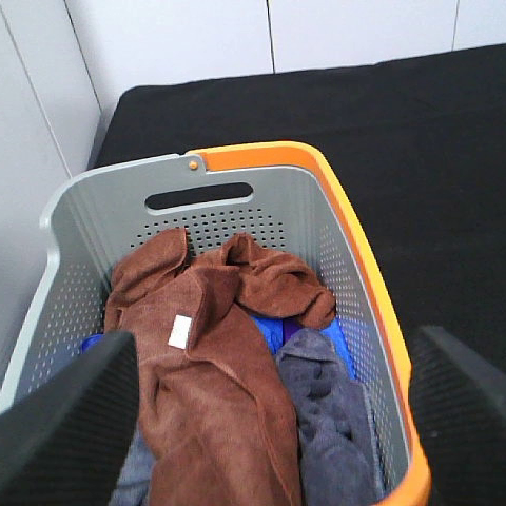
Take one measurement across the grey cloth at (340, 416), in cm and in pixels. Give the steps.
Real size ≈ 5.4 cm
Edge pixels: (300, 425), (368, 411)
Size in pixels = √((368 − 300)² + (425 − 411)²) = 69 px
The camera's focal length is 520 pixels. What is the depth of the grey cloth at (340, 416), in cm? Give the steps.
Distance from the camera = focal length × real size ÷ size in pixels = 520 × 5.4 ÷ 69 = 40.7 cm
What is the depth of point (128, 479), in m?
0.38
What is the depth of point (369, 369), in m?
0.40
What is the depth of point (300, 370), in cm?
45.2
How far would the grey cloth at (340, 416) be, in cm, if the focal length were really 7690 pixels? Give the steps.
Distance from the camera = focal length × real size ÷ size in pixels = 7690 × 5.4 ÷ 69 = 601.8 cm
